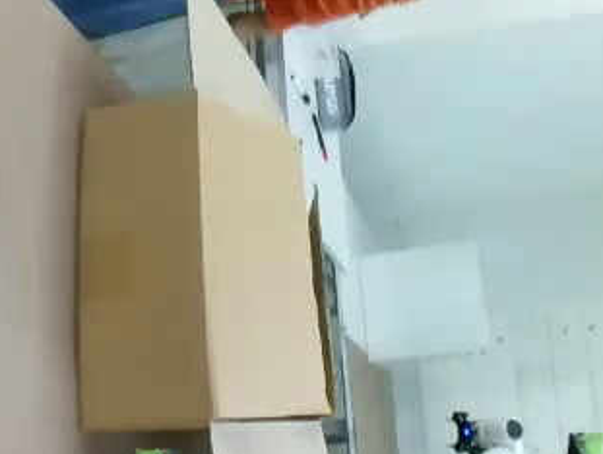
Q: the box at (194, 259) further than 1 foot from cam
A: yes
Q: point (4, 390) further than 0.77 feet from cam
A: yes
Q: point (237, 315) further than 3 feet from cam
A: no
